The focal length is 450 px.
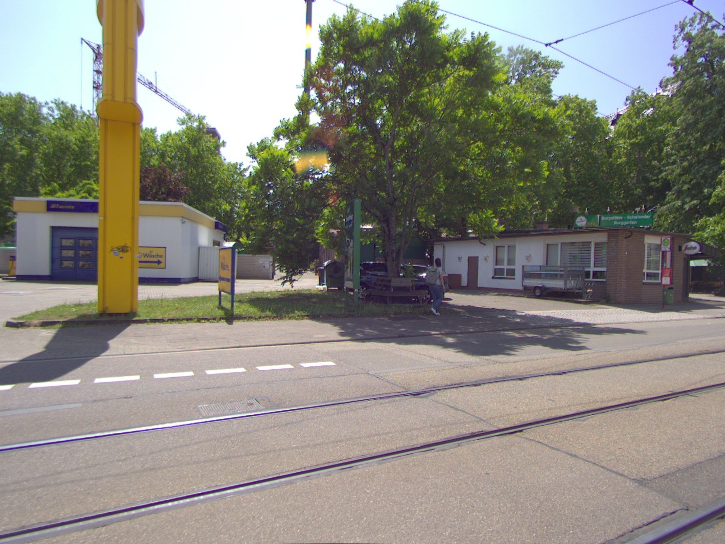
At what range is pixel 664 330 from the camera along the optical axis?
12.1 metres

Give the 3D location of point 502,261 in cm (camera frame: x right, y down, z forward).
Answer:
(827, -61, 2708)

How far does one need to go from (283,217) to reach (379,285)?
4535 mm

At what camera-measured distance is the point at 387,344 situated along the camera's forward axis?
855 cm

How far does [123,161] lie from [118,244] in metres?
1.91

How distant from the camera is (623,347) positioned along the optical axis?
9.05 meters

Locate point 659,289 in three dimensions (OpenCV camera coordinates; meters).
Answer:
(12.99, 0.73, 20.31)

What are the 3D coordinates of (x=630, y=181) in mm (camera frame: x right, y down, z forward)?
(30827, -10027, 53413)

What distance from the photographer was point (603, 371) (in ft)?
22.7

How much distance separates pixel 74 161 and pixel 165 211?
3282 cm

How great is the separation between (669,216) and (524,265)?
71.0 ft

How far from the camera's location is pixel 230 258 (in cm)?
1153

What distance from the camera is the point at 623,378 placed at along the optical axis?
21.3 feet

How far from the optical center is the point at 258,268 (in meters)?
38.3

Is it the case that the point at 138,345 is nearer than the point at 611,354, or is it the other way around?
the point at 138,345

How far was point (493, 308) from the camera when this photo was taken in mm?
15817

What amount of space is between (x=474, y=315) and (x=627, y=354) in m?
5.51

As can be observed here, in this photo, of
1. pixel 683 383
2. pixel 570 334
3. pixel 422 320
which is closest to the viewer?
pixel 683 383

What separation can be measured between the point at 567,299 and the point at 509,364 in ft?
49.7

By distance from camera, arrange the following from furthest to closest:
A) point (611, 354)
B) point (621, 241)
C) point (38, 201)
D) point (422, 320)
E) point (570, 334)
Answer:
point (38, 201), point (621, 241), point (422, 320), point (570, 334), point (611, 354)

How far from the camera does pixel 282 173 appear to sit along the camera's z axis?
14.8 m

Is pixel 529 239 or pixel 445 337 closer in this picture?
pixel 445 337

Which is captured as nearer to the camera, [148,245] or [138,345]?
[138,345]
